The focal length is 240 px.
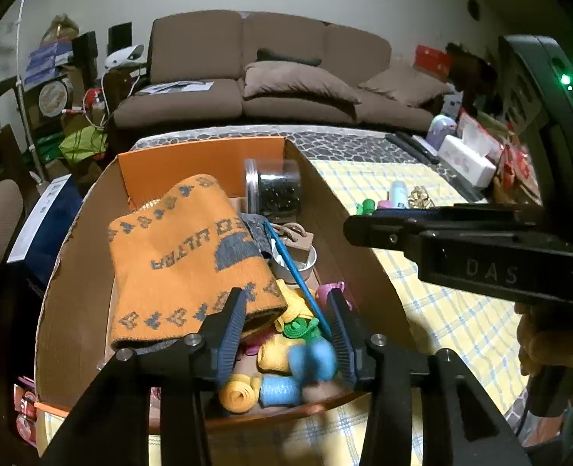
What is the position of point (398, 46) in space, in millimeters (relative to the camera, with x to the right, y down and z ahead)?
(997, -1665, 1455)

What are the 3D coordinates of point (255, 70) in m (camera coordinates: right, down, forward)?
(-0.138, -0.727, 0.884)

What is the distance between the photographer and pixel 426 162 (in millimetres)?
560

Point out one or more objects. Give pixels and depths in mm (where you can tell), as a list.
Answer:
- clear jar (274, 189)
- blurred blue roller (311, 356)
- orange cardboard box (195, 160): 284 mm
- orange knit cloth (186, 255): 160 mm

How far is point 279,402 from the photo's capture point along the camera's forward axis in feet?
0.453

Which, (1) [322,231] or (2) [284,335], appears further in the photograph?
(1) [322,231]

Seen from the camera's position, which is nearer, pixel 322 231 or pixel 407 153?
pixel 322 231

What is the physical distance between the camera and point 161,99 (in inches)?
31.64

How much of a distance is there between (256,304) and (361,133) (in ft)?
2.141

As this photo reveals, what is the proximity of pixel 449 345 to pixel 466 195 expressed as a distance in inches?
17.43

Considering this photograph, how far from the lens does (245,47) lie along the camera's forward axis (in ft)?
3.782

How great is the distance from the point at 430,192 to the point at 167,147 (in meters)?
0.495

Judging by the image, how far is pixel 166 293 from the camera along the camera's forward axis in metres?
0.142

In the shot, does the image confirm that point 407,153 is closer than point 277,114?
Yes

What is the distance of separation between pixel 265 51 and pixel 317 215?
130.2cm

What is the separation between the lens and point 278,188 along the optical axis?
0.834 ft

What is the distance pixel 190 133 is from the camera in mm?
513

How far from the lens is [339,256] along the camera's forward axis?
20.9cm
